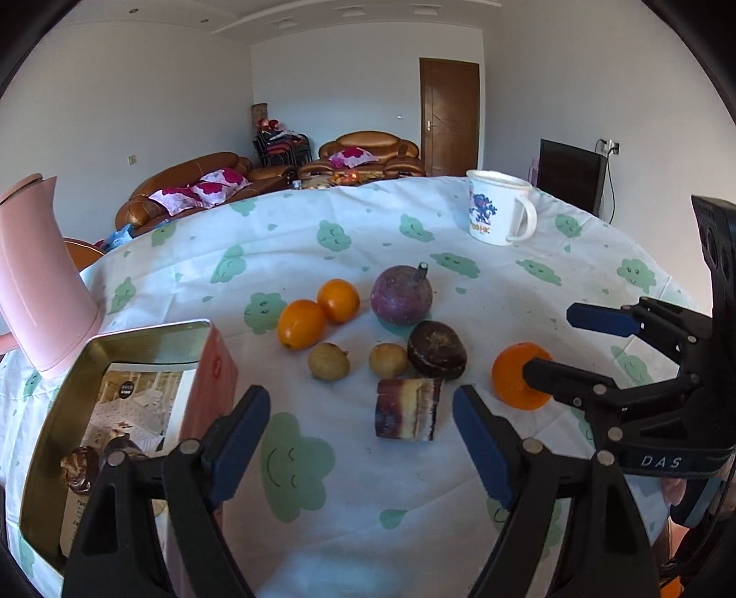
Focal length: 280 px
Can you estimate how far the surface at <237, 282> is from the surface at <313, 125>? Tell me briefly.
roughly 432.8 centimeters
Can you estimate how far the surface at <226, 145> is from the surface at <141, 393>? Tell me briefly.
roughly 404.0 centimeters
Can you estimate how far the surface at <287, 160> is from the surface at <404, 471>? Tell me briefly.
roughly 409.8 centimeters
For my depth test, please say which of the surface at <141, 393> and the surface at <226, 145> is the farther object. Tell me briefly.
My answer is the surface at <226, 145>.
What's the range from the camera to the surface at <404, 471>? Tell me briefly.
That's 13.8 centimeters.
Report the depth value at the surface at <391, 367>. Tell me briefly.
Somewhere near 18.1 centimeters.
